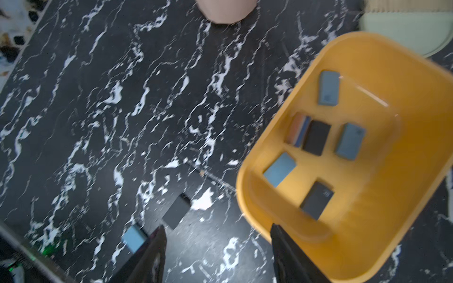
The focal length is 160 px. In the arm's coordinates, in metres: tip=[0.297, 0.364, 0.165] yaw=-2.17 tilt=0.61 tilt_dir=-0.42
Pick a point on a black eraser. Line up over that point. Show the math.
Black eraser: at (177, 210)
Where the gripper would land: (232, 192)
Gap right in the picture: about -0.085 m
Gap up in the picture: about -0.025 m
Picture right, in the arm's axes = (cos(yaw), sin(yaw)) = (cos(-2.17), sin(-2.17)) = (-0.564, -0.826)
Picture up, in the arm's axes = (-sin(yaw), cos(yaw)) = (0.826, -0.564)
Move = gap right * picture right + gap up * picture up = -0.085 * (-0.564, -0.826) + (-0.025) * (0.826, -0.564) = (0.027, 0.084) m
Target = tip + move = (0.297, 0.364) + (0.027, 0.084) = (0.324, 0.448) m
Distance to move = sqrt(0.027^2 + 0.084^2) = 0.088 m
Lined up to begin with (within 0.02 m)? 0.088 >= 0.02, so no
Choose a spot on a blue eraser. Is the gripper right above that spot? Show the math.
Blue eraser: at (134, 237)
Where the gripper would land: (232, 192)
Gap right in the picture: about -0.152 m
Gap up in the picture: about -0.066 m
Picture right, in the arm's axes = (cos(yaw), sin(yaw)) = (cos(-2.17), sin(-2.17)) = (-0.564, -0.826)
Picture up, in the arm's axes = (-sin(yaw), cos(yaw)) = (0.826, -0.564)
Move = gap right * picture right + gap up * picture up = -0.152 * (-0.564, -0.826) + (-0.066) * (0.826, -0.564) = (0.031, 0.163) m
Target = tip + move = (0.297, 0.364) + (0.031, 0.163) = (0.328, 0.527) m
Distance to move = sqrt(0.031^2 + 0.163^2) = 0.166 m
Lined up (within 0.02 m)? 0.166 >= 0.02, so no
